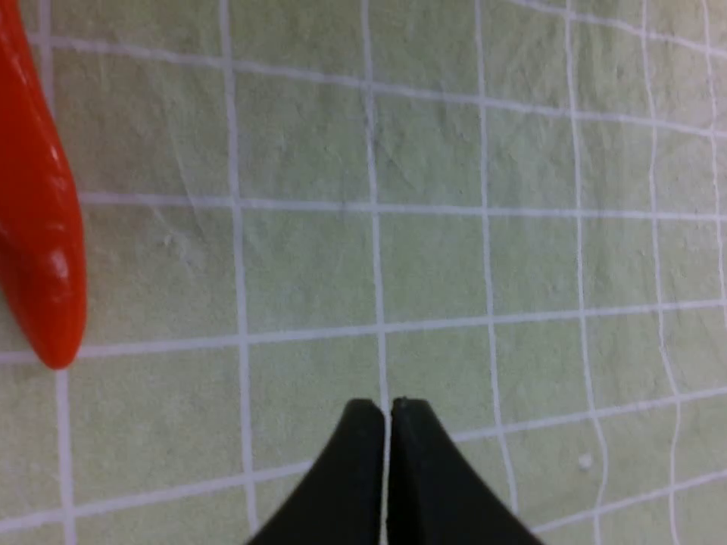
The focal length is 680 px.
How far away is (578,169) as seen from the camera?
10.82 inches

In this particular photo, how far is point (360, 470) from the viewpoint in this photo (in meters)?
0.09

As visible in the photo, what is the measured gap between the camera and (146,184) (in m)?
0.19

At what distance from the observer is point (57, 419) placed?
17.1cm

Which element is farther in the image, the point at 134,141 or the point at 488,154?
the point at 488,154

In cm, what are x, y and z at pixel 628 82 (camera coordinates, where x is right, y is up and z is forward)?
(11.4, 8.2, 29.5)

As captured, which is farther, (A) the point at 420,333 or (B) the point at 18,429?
(A) the point at 420,333

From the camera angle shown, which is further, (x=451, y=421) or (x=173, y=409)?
(x=451, y=421)

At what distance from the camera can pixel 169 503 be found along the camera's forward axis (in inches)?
7.25

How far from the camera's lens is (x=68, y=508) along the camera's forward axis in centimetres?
17.2

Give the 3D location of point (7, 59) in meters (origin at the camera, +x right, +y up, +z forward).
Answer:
(-0.076, 0.045, 0.148)

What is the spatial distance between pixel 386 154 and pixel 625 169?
0.12m

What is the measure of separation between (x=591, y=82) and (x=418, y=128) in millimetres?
94

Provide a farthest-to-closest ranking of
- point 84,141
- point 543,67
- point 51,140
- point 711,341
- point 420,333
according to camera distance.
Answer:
point 711,341 → point 543,67 → point 420,333 → point 84,141 → point 51,140

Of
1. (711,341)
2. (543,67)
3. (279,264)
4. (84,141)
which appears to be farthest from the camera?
(711,341)

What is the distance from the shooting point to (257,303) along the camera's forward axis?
0.20 m

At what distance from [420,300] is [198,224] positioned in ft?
0.26

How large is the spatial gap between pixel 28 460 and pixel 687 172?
287 mm

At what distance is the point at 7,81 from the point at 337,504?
120 millimetres

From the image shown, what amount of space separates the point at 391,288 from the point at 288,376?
0.05 m

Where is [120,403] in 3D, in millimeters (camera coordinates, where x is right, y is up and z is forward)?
(-63, -34, 180)

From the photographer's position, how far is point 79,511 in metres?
0.17

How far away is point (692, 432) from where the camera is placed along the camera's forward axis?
299 mm
